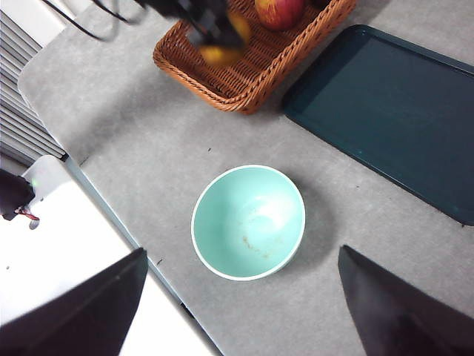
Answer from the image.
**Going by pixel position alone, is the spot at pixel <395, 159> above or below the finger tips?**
Above

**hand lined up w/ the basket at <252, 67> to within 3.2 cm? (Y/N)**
N

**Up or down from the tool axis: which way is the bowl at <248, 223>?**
Down

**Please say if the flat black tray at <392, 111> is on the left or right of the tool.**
Right

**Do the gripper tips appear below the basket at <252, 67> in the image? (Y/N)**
Y

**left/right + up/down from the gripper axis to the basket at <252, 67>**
Right 1.3 cm and up 4.5 cm

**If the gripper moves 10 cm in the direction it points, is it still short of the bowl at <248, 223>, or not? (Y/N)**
Y

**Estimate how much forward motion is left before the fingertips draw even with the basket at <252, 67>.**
40.2 cm

